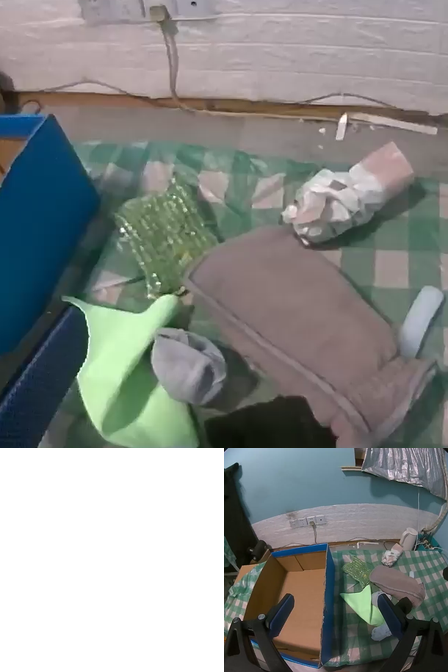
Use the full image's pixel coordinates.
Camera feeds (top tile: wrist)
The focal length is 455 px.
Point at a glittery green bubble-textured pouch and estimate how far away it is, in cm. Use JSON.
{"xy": [163, 239], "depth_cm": 38.3}
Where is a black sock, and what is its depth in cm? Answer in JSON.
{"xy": [273, 437], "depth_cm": 25.3}
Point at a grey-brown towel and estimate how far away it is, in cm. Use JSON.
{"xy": [299, 323], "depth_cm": 30.2}
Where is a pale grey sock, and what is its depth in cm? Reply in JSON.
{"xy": [185, 363], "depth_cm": 28.2}
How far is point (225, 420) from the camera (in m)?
0.27
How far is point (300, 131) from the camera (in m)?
1.04
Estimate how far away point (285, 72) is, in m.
1.00
